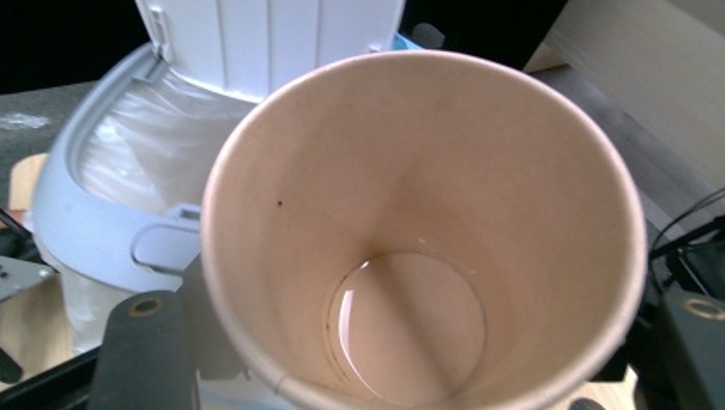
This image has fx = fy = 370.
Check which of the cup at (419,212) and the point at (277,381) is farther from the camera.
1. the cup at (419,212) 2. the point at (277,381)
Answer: 1.
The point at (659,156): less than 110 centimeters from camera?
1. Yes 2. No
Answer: 2.
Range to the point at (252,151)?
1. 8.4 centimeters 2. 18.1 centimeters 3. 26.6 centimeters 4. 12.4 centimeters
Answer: 1.
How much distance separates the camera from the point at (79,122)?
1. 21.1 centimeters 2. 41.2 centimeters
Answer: 1.
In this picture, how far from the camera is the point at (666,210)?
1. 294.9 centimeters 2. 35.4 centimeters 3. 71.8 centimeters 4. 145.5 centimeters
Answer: 4.
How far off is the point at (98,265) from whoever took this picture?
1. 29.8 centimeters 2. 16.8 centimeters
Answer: 2.
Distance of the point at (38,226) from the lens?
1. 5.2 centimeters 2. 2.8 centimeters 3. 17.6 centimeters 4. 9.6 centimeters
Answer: 3.
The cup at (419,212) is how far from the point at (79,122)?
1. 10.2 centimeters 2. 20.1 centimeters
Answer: 2.
